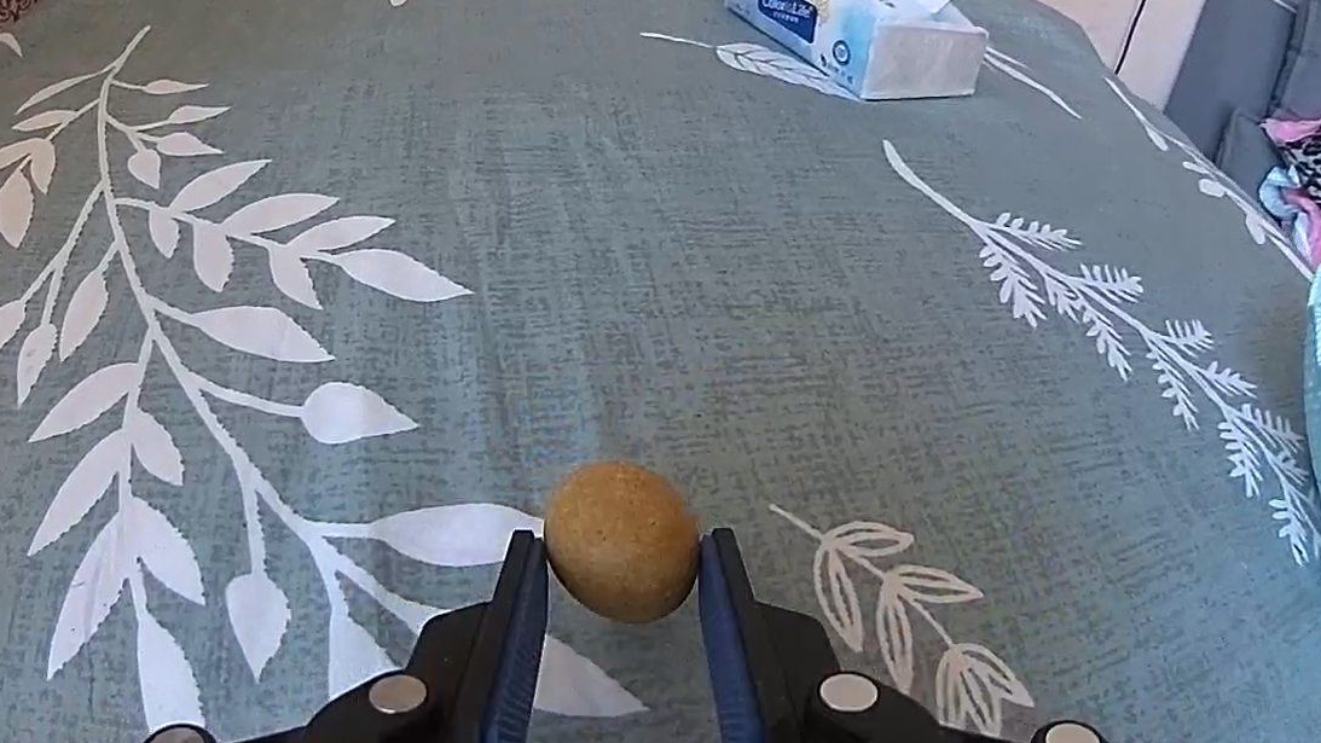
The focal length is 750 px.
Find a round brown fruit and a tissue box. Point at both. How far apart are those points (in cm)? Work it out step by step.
Round brown fruit: pixel (621, 559), depth ≈ 11.6 cm
Tissue box: pixel (855, 19), depth ≈ 30.6 cm
Gap across the image ≈ 21.8 cm
Depth gap = 30.6 - 11.6 = 19.0 cm
Total distance = √(gap across the image² + depth gap²) = √(21.8² + 19.0²) = 28.9 cm
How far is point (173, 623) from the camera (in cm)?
12.6
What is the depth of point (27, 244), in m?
0.189
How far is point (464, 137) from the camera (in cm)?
25.7
